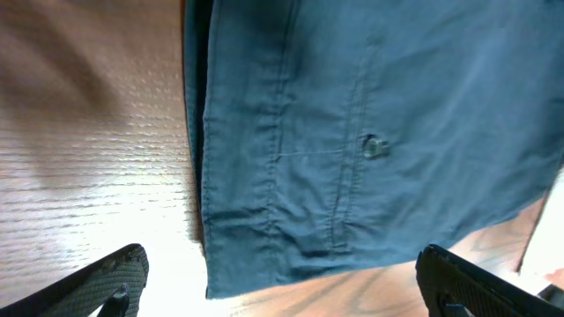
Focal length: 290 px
Along the gripper's pointing direction, how far is the fingertip plane from the navy fabric at (344,76)? Answer in cm.
Answer:
about 10.9 centimetres
How much up or down, in gripper terms, separates the jaws' aim from the navy fabric at (344,76)? Answer in cm.
Answer:
up by 4.1 centimetres
Should the end effector go left or right so it's aligned with the navy fabric at (344,76)?
Answer:
right
